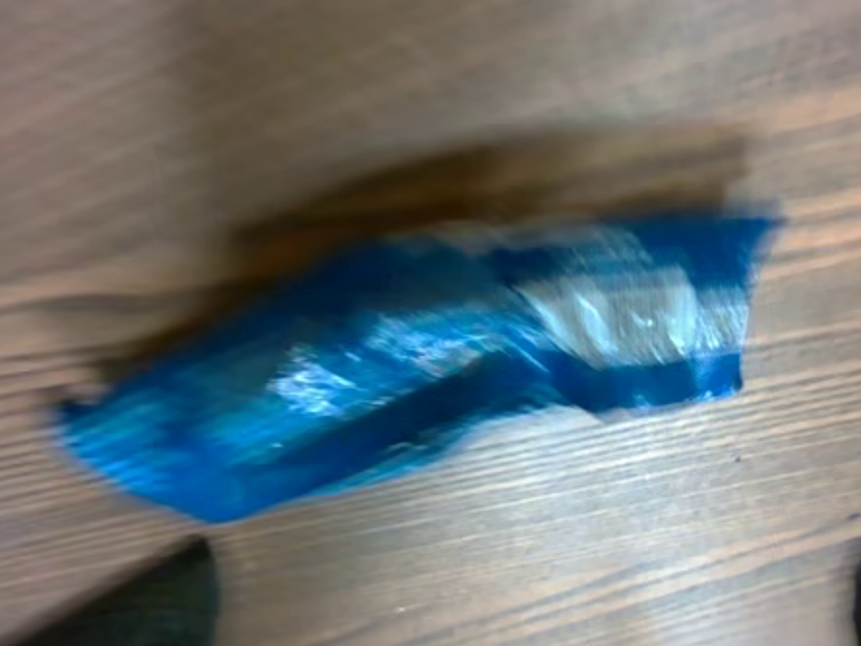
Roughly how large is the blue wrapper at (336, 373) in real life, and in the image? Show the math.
Actual span: about 16.3 cm
Opposite edges: (64, 441), (753, 269)
Span in pixels = sqrt((753 - 64)^2 + (441 - 269)^2) = 710 px
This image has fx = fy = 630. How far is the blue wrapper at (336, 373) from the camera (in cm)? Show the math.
Depth = focal length * actual span / span in pixels = 630 * 16.3 / 710 = 14.5 cm
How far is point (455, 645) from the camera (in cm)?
26.4
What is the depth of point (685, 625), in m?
0.265
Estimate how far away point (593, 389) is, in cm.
14.1
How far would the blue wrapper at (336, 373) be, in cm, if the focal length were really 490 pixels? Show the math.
Depth = focal length * actual span / span in pixels = 490 * 16.3 / 710 = 11.2 cm
